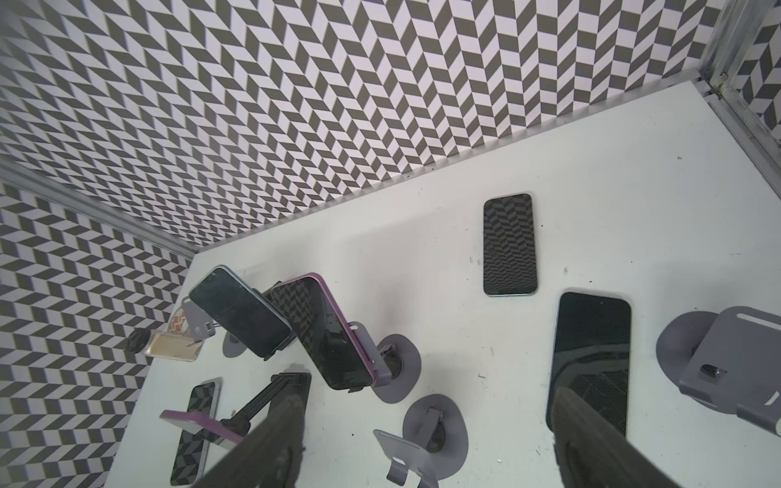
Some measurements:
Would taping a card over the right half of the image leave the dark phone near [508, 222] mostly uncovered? no
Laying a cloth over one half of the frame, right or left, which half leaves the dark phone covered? right
